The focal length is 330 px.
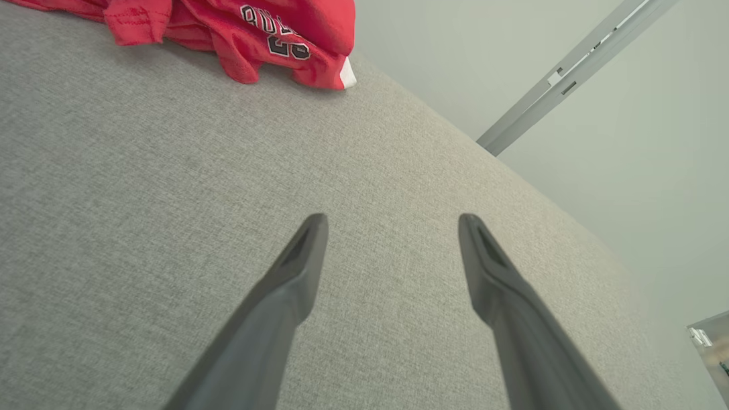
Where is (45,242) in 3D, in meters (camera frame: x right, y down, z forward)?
(-0.140, 0.016, 0.145)

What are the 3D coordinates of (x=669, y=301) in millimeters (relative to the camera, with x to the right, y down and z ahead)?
(1040, 329, 1028)

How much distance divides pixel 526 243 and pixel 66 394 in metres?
0.379

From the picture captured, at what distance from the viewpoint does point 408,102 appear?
1.396 ft

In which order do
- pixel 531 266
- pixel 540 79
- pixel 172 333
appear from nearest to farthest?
1. pixel 172 333
2. pixel 531 266
3. pixel 540 79

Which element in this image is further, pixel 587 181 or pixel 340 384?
pixel 587 181

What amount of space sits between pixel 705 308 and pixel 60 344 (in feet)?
5.246

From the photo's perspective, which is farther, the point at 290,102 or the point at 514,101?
the point at 514,101

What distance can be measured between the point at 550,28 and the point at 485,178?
1.491 ft

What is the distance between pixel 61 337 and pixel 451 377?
0.676 feet

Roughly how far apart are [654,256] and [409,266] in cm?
109.7

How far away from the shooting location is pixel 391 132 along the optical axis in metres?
0.338

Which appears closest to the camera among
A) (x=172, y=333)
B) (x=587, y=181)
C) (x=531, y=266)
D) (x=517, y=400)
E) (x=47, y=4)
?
(x=517, y=400)

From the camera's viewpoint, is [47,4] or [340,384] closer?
[340,384]

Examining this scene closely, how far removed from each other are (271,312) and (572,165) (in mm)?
924

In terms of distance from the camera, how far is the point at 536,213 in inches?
17.24

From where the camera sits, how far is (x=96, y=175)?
169mm

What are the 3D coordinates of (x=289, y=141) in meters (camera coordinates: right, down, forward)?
(-0.056, -0.048, 0.250)

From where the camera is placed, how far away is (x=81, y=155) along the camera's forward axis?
6.72 inches

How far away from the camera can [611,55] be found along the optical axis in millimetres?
637

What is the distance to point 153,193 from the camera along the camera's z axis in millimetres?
179

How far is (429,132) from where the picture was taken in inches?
15.64

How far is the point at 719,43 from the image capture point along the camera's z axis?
1.887 ft
